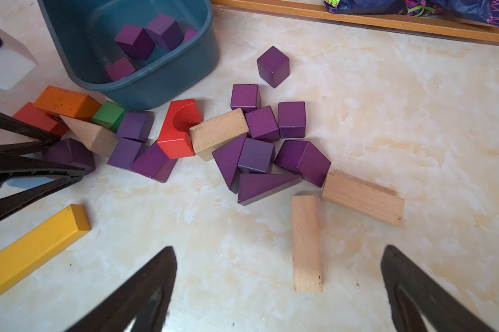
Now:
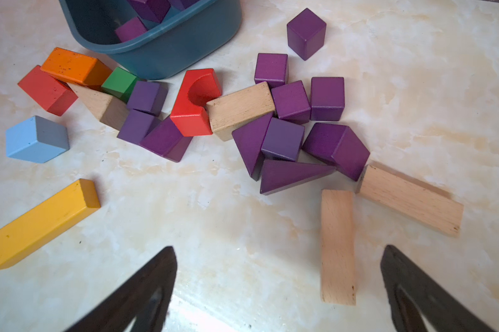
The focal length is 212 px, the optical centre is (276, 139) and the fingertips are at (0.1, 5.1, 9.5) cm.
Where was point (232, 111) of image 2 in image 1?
[212, 134]
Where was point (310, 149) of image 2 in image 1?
[281, 162]
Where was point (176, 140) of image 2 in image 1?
[162, 163]
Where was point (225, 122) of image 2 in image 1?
[206, 144]
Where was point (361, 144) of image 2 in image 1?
[322, 155]
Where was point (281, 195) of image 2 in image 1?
[257, 205]
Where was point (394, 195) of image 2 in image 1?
[350, 196]
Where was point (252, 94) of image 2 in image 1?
[229, 119]
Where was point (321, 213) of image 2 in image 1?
[291, 217]
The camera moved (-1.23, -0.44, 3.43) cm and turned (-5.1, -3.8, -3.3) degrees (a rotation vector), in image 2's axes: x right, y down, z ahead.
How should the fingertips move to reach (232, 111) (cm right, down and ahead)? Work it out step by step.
Same point in image 1: (212, 134)
Lens distortion: small
Without the rotation = (212, 134) rotated by (5.1, 3.8, 3.3) degrees = (228, 112)
Disparity in x = 228 - 232 = -4 px, too small to triangulate
Depth by eye ≈ 19.1 cm
Right of the camera ≈ -3.9 cm
Down from the camera ≈ -2.3 cm
Offset = (right, down, depth) - fingertips = (-3.9, -2.3, 19.1) - (0.1, 5.1, 9.5) = (-4.0, -7.4, 9.6) cm
Between the fingers? no
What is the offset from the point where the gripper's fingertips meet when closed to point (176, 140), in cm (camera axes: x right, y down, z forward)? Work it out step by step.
Same point in image 1: (162, 163)
Lens distortion: small
Without the rotation = (162, 163) rotated by (5.1, 3.8, 3.3) degrees = (179, 138)
Disparity in x = 179 - 176 = 3 px, too small to triangulate
Depth by eye ≈ 19.8 cm
Right of the camera = (x - centre x) × depth / focal length = (176 - 276) × 19.8 / 212 = -9.3 cm
Down from the camera = (y - centre y) × depth / focal length = (140 - 139) × 19.8 / 212 = 0.1 cm
Offset = (right, down, depth) - fingertips = (-9.3, 0.1, 19.8) - (0.1, 5.1, 9.5) = (-9.4, -5.0, 10.3) cm
Between the fingers? no
